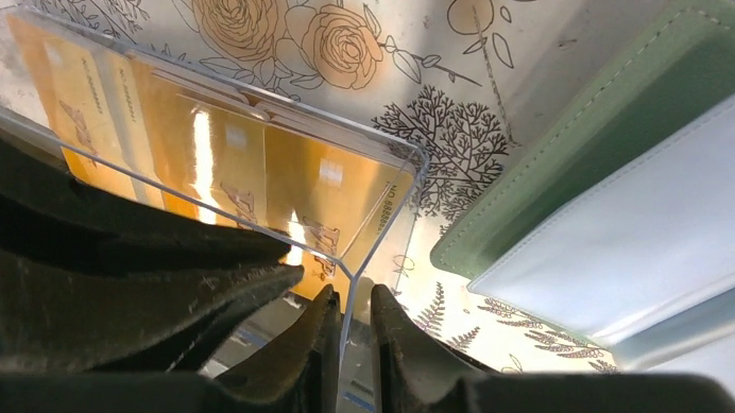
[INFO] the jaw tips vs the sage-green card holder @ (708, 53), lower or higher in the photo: lower
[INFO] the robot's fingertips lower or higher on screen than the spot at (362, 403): higher
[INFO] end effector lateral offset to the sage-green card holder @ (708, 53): 7 cm right
